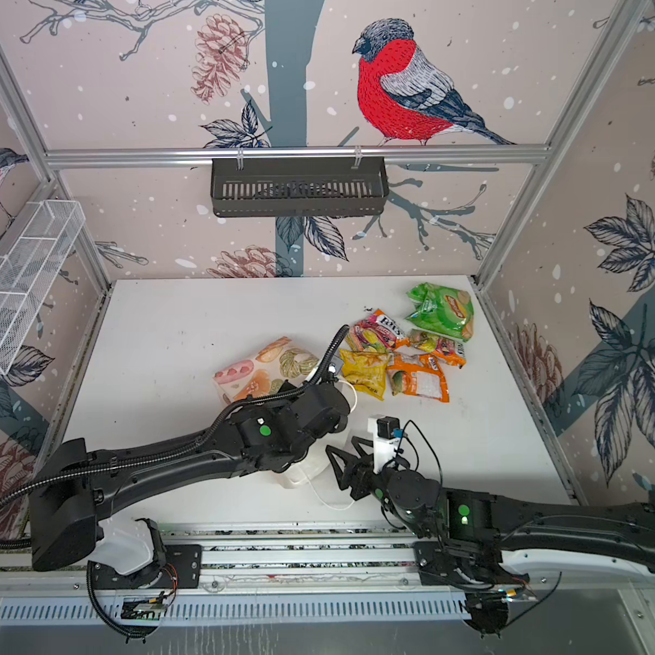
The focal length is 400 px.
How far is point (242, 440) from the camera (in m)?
0.511
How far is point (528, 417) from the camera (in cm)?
94.8
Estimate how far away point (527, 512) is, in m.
0.543
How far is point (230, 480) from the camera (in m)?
0.505
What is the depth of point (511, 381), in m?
1.008
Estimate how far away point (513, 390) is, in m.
0.997
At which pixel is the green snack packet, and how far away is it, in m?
(448, 310), 1.043 m
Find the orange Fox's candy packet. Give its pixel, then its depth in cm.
(422, 375), 97.4 cm
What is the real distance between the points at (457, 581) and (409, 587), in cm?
8.8
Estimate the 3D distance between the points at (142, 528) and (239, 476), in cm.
23.0
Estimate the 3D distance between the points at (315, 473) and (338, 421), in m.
0.307
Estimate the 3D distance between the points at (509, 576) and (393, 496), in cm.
25.9
